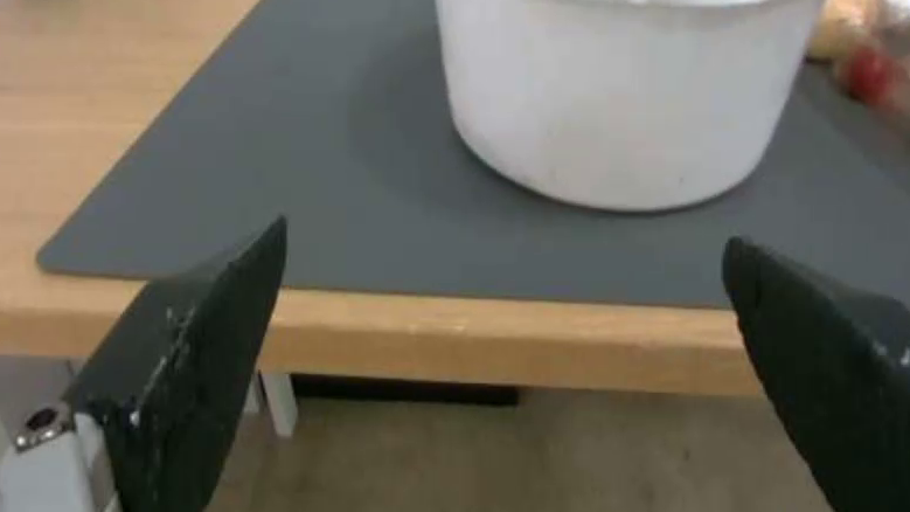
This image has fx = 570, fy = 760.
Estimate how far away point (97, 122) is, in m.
0.376
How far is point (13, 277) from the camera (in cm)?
27.2
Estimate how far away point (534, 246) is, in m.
0.279
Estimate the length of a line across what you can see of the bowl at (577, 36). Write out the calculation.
Real size ≈ 17.8 cm
Opposite edges: (439, 36), (810, 36)
Size in the image = 810 - 439 = 371 px
